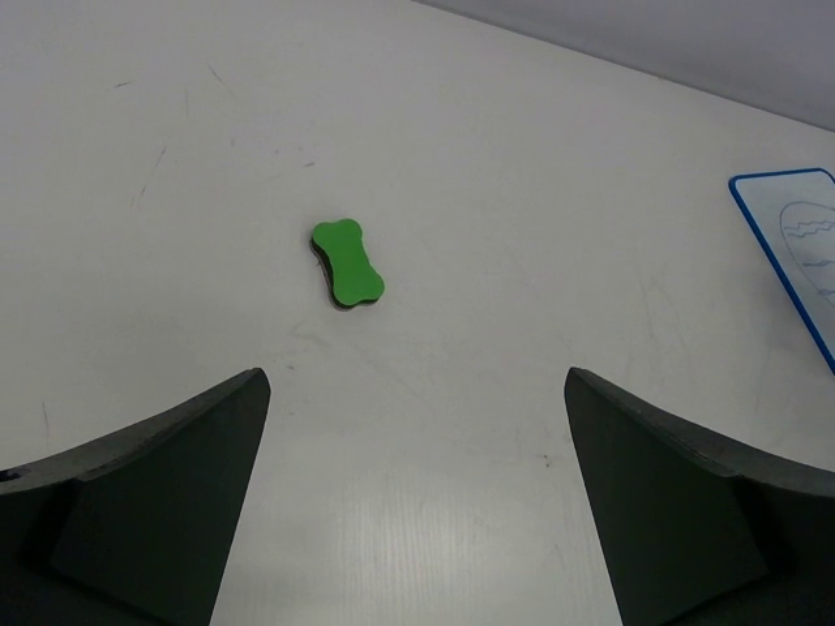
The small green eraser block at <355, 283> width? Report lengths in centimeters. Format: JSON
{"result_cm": 3.4}
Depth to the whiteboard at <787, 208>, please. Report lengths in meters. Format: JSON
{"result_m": 0.640}
